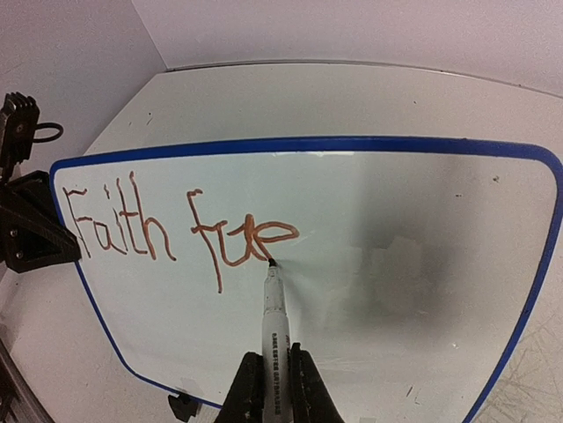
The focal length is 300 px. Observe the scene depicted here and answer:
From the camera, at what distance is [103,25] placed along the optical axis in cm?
54.9

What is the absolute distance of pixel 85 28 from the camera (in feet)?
1.680

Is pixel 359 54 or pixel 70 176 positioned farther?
pixel 359 54

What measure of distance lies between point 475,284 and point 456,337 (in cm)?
3.3

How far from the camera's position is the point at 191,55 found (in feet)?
2.276

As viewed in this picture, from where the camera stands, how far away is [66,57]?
497 millimetres

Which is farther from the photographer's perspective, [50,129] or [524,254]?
[50,129]

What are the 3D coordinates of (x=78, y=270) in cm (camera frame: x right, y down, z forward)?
(-15.5, 4.6, 20.3)

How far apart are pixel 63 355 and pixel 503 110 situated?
71.3cm

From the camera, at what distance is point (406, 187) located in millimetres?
106

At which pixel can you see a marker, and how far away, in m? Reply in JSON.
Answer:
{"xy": [272, 313], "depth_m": 0.108}

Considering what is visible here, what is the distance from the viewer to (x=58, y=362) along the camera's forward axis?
303mm

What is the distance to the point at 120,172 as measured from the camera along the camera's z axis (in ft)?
0.478

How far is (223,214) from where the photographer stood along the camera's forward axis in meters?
0.134

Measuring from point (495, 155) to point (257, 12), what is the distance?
59.0 cm

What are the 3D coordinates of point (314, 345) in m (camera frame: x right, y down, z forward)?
(0.021, 0.072, 0.151)

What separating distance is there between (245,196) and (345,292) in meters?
0.062

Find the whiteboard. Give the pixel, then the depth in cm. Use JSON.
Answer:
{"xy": [413, 229], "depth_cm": 11.1}

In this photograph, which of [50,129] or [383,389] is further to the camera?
[50,129]
